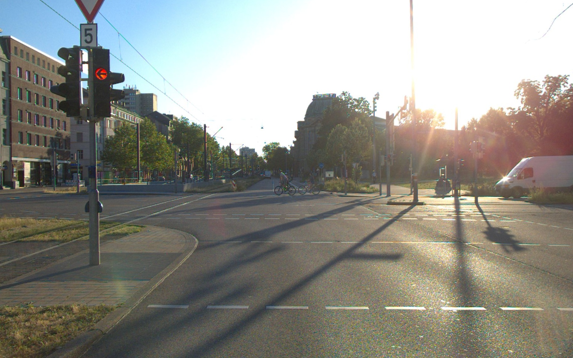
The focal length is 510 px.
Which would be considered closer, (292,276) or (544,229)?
(292,276)

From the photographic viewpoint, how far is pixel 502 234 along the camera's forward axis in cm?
1383

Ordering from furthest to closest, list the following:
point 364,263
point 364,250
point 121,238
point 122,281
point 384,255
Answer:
point 121,238 → point 364,250 → point 384,255 → point 364,263 → point 122,281

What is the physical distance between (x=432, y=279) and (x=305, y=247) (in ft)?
12.3

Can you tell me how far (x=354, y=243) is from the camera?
1152cm

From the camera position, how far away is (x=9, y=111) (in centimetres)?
7309

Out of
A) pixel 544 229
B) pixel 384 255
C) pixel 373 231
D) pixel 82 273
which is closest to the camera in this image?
pixel 82 273

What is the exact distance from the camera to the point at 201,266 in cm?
869

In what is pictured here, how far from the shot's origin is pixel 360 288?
22.9 feet

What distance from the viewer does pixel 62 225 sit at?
1601 cm

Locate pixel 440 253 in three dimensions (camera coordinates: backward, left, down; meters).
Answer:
(-10.14, -3.06, 1.42)

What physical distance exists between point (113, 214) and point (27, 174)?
6554 cm

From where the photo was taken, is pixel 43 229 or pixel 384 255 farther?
pixel 43 229

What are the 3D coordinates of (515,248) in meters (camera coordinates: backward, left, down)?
(-11.04, -4.95, 1.43)

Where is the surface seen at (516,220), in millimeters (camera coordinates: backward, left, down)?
(-17777, -8029, 1398)

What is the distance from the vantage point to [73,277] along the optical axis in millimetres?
7693

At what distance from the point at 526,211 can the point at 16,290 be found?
20097 millimetres

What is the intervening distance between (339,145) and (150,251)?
5999cm

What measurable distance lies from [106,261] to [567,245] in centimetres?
1006

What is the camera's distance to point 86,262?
354 inches

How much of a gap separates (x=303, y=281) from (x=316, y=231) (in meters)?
6.39

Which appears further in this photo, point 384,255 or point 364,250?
point 364,250

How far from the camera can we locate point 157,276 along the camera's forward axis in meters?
7.73
